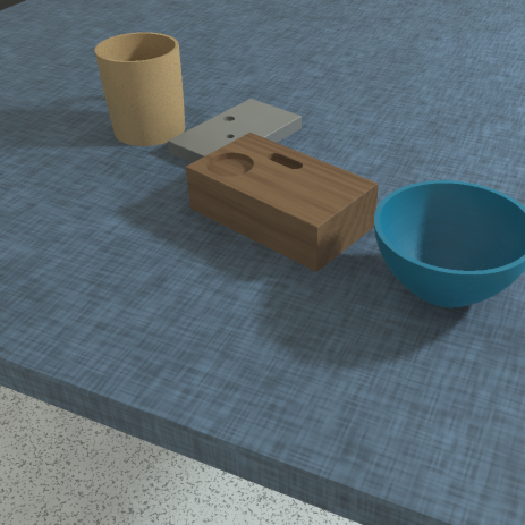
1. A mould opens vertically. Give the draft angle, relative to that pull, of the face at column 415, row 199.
13 deg
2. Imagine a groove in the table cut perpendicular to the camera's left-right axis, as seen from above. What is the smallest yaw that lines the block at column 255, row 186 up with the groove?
46 deg
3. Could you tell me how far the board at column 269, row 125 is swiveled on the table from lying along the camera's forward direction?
43 deg
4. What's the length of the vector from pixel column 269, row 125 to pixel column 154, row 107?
4 inches
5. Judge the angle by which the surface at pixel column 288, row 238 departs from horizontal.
90 deg
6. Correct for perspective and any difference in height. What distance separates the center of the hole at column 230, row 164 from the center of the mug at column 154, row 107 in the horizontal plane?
7 inches
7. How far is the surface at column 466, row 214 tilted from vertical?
25 deg
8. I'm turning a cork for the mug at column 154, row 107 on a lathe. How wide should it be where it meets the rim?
3 inches
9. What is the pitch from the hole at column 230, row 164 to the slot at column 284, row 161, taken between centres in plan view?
2 inches
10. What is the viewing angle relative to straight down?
52 deg
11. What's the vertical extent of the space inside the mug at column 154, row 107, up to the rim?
3 inches
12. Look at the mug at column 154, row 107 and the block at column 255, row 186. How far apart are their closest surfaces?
4 inches
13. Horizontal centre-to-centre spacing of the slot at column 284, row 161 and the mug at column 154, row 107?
8 inches
